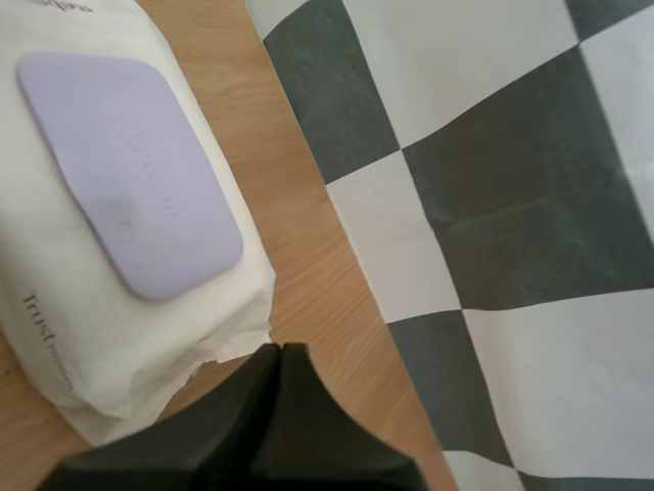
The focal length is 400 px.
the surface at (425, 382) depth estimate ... 416 millimeters
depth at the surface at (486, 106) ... 287 millimeters
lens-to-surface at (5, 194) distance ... 144 millimeters
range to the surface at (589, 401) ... 306 millimeters
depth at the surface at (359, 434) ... 64 millimeters
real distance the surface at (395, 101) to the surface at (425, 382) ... 281 millimeters
